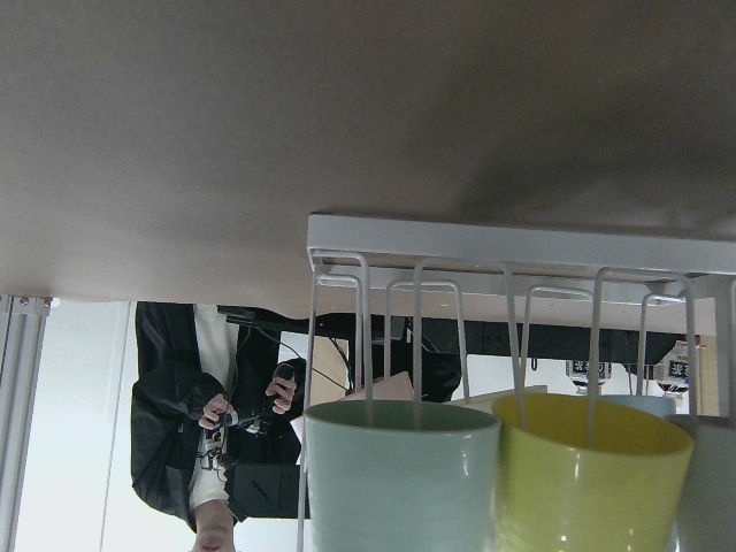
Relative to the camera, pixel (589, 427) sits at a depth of 23.7 centimetres.
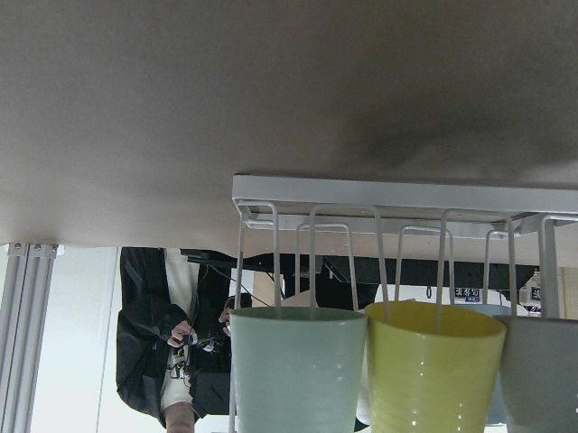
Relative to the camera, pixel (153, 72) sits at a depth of 13.5 centimetres.
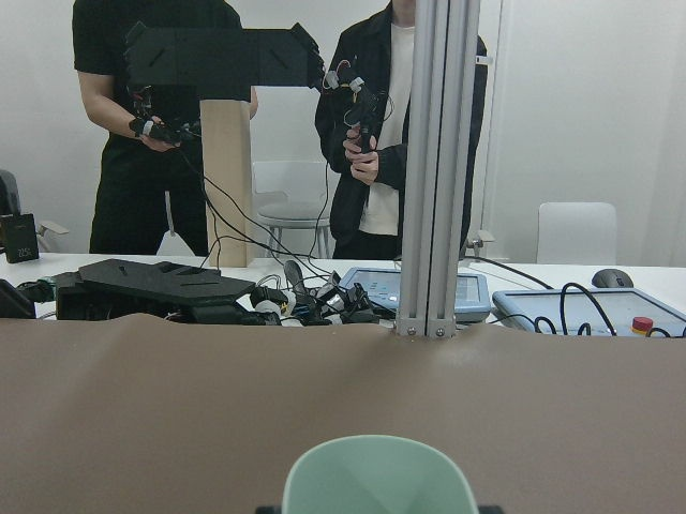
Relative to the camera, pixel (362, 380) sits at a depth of 48.9 centimetres.
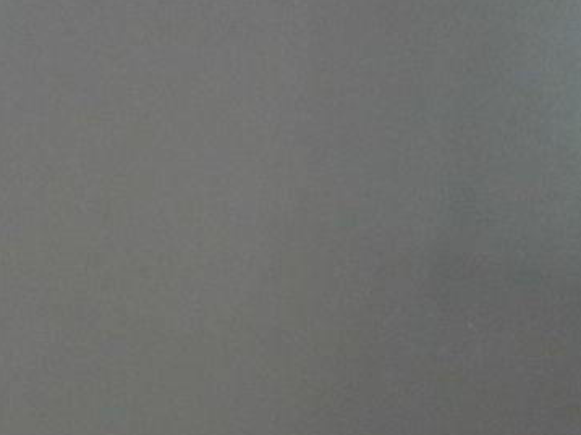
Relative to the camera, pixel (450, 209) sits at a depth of 40.7 centimetres.
